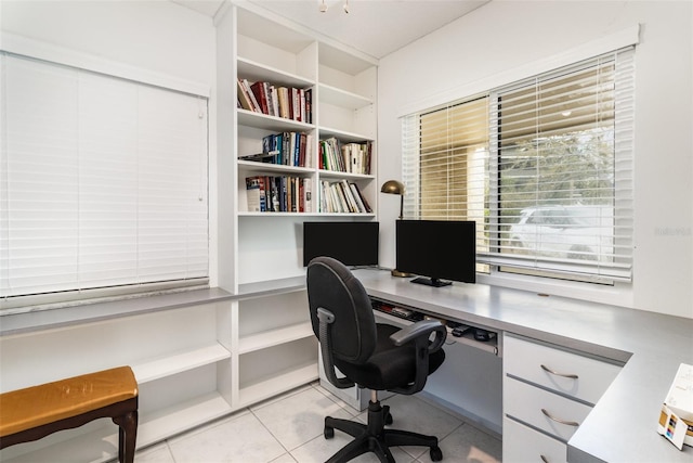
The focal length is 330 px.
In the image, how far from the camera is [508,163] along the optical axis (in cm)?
209

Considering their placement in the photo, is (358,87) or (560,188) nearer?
(560,188)

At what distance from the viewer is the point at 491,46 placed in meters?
2.10

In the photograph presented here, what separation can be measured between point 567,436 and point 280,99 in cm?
242

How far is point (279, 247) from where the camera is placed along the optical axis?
260cm

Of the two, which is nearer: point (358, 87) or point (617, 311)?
point (617, 311)

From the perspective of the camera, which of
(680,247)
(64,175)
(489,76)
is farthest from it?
(489,76)

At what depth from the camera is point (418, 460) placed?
174 centimetres

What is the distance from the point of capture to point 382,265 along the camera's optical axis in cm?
284

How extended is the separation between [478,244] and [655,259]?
88 cm

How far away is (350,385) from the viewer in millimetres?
1619

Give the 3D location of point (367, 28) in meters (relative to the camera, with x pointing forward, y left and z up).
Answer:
(2.40, -0.15, 1.48)

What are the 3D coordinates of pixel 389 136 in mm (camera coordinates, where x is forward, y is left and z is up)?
(2777, -362, 805)

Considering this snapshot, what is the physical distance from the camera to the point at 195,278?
2.23 m

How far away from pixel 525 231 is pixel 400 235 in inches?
31.2

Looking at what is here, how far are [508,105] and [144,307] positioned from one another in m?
2.47

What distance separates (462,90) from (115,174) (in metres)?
2.26

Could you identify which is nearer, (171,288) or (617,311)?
(617,311)

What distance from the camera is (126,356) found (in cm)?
196

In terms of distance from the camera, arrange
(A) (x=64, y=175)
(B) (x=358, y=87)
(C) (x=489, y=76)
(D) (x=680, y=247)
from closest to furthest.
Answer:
1. (D) (x=680, y=247)
2. (A) (x=64, y=175)
3. (C) (x=489, y=76)
4. (B) (x=358, y=87)

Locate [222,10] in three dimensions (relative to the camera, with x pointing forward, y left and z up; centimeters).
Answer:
(211, 80, 142)

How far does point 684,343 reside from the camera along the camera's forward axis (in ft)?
3.87

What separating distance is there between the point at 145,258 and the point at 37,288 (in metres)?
0.51
